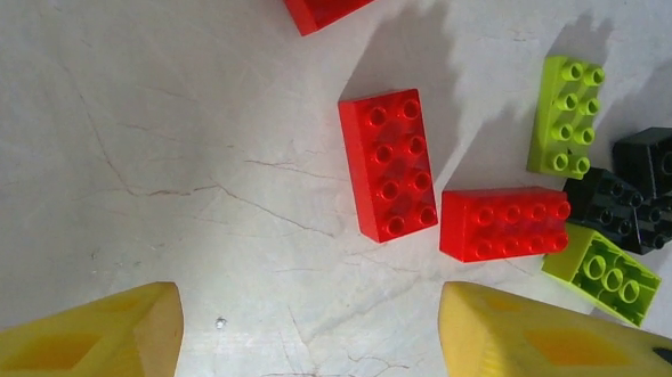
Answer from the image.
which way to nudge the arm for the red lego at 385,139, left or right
Right.
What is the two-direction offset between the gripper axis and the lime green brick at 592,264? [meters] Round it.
Right 0.16 m, then down 0.10 m.
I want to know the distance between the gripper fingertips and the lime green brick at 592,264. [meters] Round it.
~0.22 m.
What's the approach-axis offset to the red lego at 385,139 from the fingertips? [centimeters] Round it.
~11 cm.
